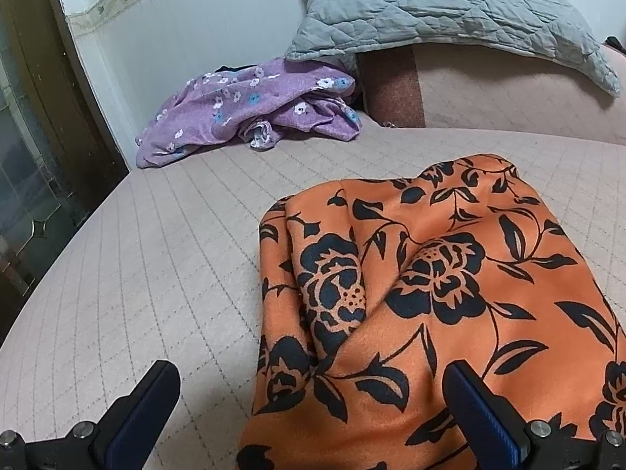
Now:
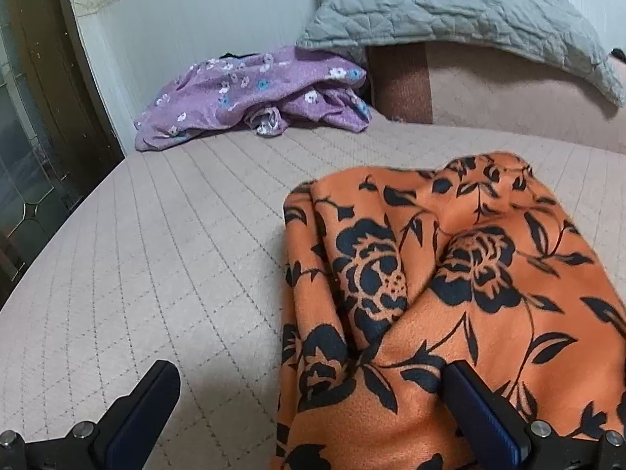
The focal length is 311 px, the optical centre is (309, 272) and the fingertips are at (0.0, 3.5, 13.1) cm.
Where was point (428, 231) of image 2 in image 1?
[393, 242]
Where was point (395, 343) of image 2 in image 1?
[349, 355]
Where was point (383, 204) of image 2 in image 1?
[350, 218]
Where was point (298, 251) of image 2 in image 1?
[268, 268]
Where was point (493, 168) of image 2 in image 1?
[471, 172]
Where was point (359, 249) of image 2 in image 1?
[321, 265]
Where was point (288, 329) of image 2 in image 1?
[263, 340]
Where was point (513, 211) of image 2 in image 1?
[490, 215]
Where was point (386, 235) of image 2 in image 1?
[348, 249]
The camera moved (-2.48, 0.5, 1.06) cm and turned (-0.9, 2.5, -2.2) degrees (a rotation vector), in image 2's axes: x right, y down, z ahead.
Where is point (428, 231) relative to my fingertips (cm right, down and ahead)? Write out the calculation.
Match in image 1: (393, 242)
Lens distortion: too large to triangulate
Depth ≈ 15.9 cm
Right of the camera ≈ 6.5 cm
Down from the camera ≈ -2.2 cm
From the fingertips = (right, down, depth) - fingertips = (6.5, -2.2, 15.9) - (0.0, 3.5, 13.1) = (6.5, -5.7, 2.8) cm
Would the fingertips close on that exact spot? no
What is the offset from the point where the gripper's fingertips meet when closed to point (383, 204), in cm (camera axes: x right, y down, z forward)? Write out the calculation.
Match in image 1: (350, 218)
Lens distortion: small
With the camera's turn undone = (350, 218) rotated by (0.9, -2.5, 2.2) degrees = (338, 215)
Parallax in x = 338 - 383 = -45 px
Pixels from centre = 338 - 309 = 29 px
Depth = (focal length · move right - pixels from centre · move ahead) / parallax = (311 · (-2.48) - 29 · 1.06) / (-45) = (-771.28 - 30.74) / (-45) = -802.02 / (-45) = 17.8 cm
Right of the camera ≈ 4.4 cm
Down from the camera ≈ -4.0 cm
From the fingertips = (right, down, depth) - fingertips = (4.4, -4.0, 17.8) - (0.0, 3.5, 13.1) = (4.4, -7.5, 4.7) cm
Would the fingertips close on that exact spot? no
